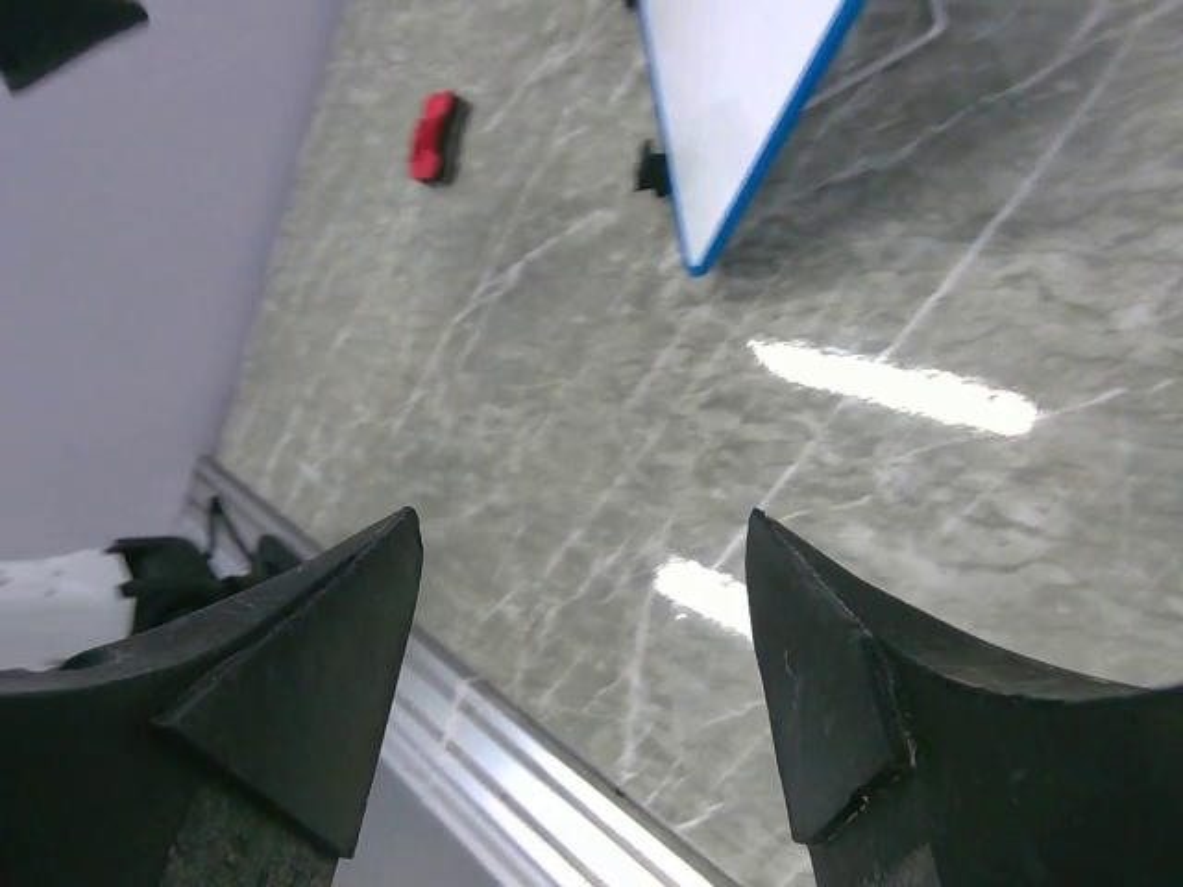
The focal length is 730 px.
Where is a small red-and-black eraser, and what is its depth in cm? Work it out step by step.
Position in the image: (433, 165)
Edge pixels: (429, 184), (448, 91)
Size in the image = sqrt((448 - 429)**2 + (184 - 91)**2) = 95 px
Actual size ~ 7.3 cm
Distance = focal length * actual size / size in the image = 730 * 7.3 / 95 = 56.1 cm
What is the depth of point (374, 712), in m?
0.120
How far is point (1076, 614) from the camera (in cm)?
27.7
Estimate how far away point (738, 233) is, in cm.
40.0
